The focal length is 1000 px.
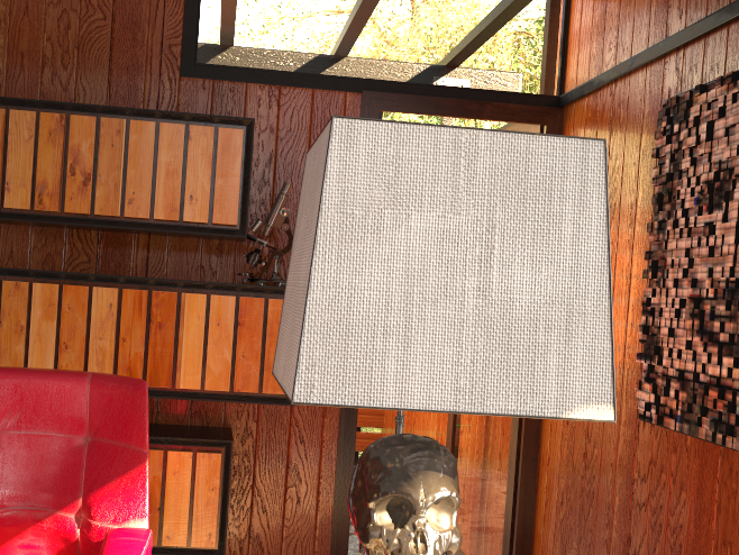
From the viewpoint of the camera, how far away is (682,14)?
281 cm

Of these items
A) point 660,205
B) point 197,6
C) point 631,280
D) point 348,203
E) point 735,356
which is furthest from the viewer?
point 197,6

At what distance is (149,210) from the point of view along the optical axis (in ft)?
10.4

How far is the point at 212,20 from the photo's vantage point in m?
3.55

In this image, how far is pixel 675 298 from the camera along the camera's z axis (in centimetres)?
255

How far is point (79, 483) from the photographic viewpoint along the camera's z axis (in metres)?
2.36

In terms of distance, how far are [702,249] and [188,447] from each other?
1710mm

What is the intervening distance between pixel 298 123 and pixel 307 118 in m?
0.04

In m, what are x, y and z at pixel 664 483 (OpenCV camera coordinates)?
(0.79, 0.55, 2.69)

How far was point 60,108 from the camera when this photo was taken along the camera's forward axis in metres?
3.16

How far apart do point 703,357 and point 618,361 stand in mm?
652

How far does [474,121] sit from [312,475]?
8.84m

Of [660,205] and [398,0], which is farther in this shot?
[398,0]

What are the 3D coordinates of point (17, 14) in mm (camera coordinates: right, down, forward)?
(-1218, -911, 3421)

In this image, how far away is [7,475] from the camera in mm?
2364

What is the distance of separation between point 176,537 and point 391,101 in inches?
66.6

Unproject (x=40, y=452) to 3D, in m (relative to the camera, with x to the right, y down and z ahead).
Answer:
(-0.81, 0.43, 2.41)

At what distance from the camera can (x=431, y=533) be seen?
1.05 m

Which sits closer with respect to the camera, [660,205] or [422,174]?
[422,174]

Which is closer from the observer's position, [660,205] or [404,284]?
[404,284]

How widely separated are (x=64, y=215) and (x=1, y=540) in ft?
3.82

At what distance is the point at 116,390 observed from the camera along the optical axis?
7.80 feet

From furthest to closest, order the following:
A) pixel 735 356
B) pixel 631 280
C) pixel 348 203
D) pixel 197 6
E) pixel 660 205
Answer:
pixel 197 6 → pixel 631 280 → pixel 660 205 → pixel 735 356 → pixel 348 203
